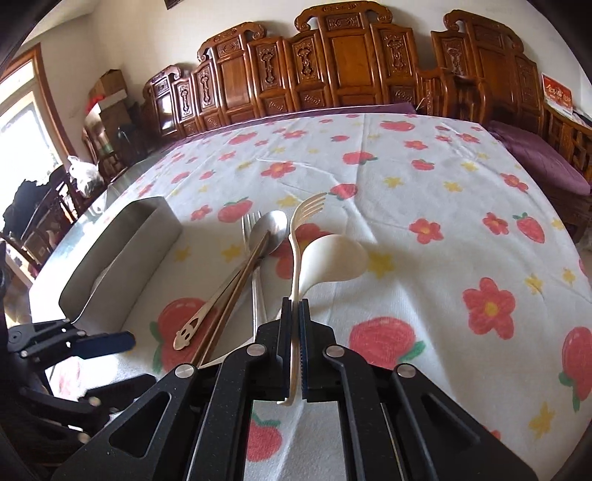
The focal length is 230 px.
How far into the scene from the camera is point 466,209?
0.655 feet

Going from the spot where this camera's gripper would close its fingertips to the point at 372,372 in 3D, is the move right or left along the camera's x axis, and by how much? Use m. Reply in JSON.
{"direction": "right", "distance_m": 0.025}

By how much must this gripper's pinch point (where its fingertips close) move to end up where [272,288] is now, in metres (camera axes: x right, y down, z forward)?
(-0.020, -0.004, 0.062)

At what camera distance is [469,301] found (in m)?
0.136

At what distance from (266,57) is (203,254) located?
51.39 inches

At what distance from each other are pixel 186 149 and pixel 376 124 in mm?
591

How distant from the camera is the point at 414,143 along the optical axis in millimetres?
327

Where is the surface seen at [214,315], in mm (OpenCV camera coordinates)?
(-70, 57, 185)

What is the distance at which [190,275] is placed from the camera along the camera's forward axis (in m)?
0.225

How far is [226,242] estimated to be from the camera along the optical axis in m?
0.250

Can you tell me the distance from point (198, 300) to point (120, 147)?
1.986 metres

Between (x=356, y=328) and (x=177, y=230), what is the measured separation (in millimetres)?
254

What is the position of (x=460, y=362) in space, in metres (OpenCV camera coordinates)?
(0.112, 0.077, 0.110)

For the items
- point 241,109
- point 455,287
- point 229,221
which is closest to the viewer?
point 455,287

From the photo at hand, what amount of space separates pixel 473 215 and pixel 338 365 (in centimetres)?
23.0

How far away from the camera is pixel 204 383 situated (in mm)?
67

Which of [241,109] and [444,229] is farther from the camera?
[241,109]

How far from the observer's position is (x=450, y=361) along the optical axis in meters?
0.113

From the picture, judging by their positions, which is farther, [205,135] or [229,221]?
[205,135]

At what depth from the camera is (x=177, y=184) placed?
0.429 m

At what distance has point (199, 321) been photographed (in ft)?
0.587

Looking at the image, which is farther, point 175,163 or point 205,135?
point 205,135

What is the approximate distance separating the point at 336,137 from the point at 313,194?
0.202 meters

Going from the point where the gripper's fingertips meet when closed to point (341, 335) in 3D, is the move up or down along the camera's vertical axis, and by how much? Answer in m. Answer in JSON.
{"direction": "down", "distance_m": 0.024}

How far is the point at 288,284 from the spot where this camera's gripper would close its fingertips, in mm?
63

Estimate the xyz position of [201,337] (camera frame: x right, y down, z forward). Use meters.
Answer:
(-0.079, 0.074, 0.172)

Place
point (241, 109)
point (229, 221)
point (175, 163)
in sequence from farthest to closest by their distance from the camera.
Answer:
point (241, 109), point (175, 163), point (229, 221)
